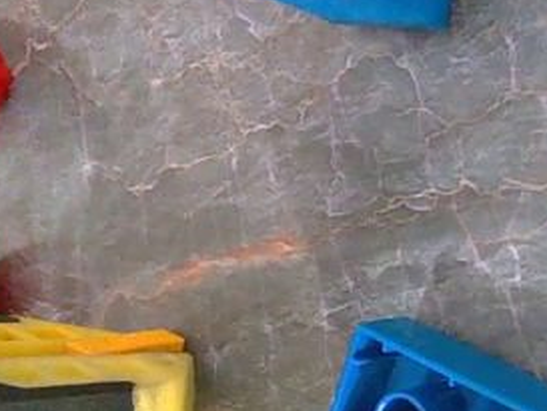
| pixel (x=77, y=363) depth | 192 mm |
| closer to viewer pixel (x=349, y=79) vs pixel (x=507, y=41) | pixel (x=507, y=41) |
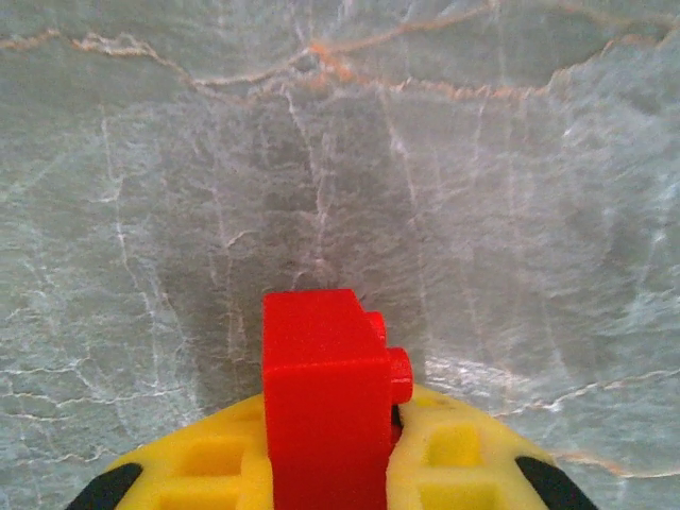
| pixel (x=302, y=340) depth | 70 mm |
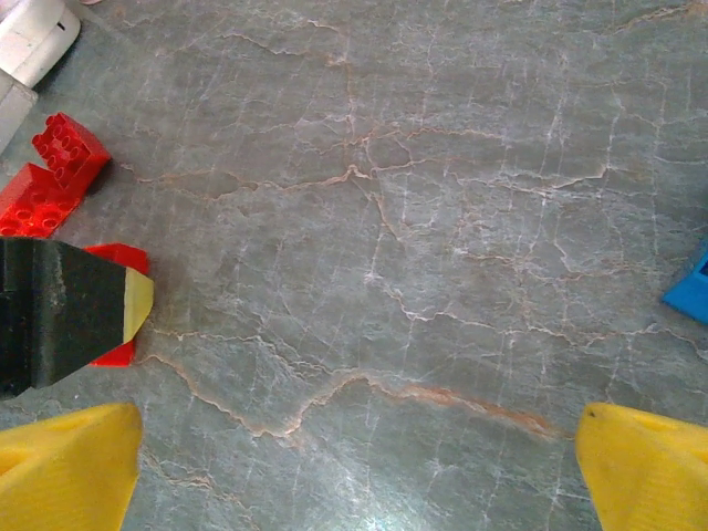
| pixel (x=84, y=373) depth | 247 mm |
